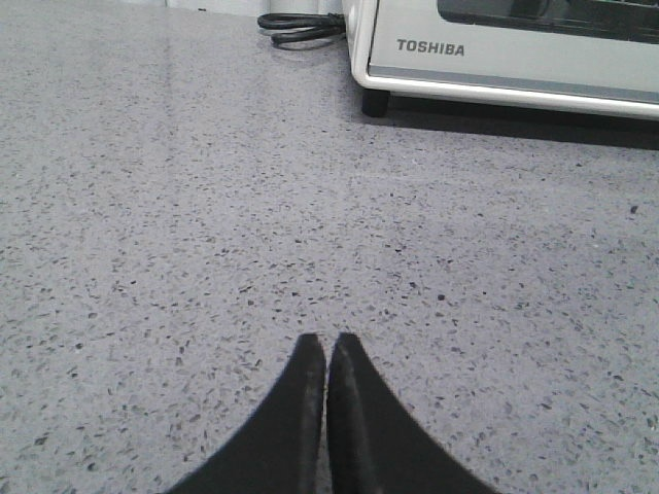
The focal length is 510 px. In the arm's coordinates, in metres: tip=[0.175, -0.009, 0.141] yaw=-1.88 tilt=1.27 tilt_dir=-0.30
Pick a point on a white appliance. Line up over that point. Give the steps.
White appliance: pixel (573, 56)
Where the gripper would land: (327, 462)
Error right in the picture ≈ 0.141 m
Error up in the picture ≈ 0.222 m
Picture right, in the arm's axes = (cos(yaw), sin(yaw)) = (cos(-1.88), sin(-1.88)) = (-0.304, -0.953)
Picture up, in the arm's axes = (-sin(yaw), cos(yaw)) = (0.953, -0.304)
Move = error right · picture right + error up · picture up = 0.141 · (-0.304, -0.953) + 0.222 · (0.953, -0.304) = (0.169, -0.202) m
Target = tip + move = (0.175, -0.009) + (0.169, -0.202) = (0.344, -0.211) m
Length of the move = √(0.169² + (-0.202)²) = 0.263 m
Lined up before moving (within 0.02 m)? 0.263 ≥ 0.02, so no
